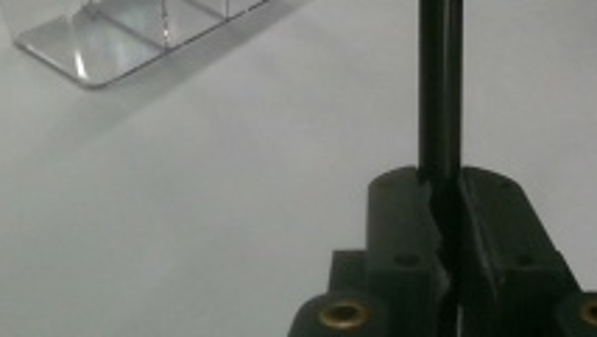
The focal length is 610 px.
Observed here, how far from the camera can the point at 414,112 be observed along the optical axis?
11.16 inches

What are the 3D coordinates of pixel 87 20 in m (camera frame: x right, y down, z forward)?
(-0.083, -0.059, 0.257)

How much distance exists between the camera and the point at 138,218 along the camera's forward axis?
0.23 meters

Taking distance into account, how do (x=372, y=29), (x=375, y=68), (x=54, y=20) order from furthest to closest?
(x=372, y=29) → (x=375, y=68) → (x=54, y=20)

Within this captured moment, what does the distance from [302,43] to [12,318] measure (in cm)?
18.7

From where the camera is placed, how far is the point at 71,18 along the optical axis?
25.8cm

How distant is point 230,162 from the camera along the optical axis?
25.1 centimetres

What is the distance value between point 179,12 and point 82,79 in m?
0.05

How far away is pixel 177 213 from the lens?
0.23 meters

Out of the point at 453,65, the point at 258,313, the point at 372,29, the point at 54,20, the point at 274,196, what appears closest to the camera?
the point at 453,65

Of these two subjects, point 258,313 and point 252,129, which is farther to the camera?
point 252,129

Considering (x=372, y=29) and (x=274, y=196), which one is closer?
(x=274, y=196)

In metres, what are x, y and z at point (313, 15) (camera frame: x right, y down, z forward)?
(0.010, -0.085, 0.338)

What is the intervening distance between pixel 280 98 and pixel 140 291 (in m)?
0.12

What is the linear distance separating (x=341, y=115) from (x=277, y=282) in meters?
0.10

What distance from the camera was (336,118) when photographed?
10.89 inches

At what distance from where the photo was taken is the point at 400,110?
28.5 centimetres

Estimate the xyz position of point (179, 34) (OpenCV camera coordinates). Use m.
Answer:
(-0.055, -0.063, 0.300)

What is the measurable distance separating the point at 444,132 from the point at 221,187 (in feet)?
0.53

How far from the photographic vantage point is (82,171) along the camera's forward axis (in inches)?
9.57

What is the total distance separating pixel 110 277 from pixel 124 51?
112mm

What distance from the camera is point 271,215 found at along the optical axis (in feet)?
0.76

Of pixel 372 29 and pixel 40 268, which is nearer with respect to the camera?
pixel 40 268
